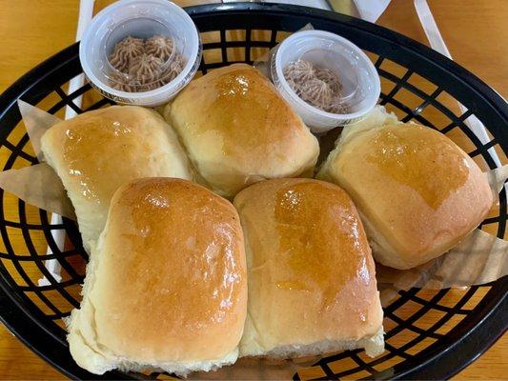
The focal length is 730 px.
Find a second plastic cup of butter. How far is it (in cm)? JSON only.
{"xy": [335, 63], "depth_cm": 41.1}
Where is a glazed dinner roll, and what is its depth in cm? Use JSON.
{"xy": [162, 283], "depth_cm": 31.0}
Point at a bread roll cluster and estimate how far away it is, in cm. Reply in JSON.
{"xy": [255, 240], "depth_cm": 34.3}
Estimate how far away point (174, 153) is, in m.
0.366
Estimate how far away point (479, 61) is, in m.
0.478
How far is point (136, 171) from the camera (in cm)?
34.8
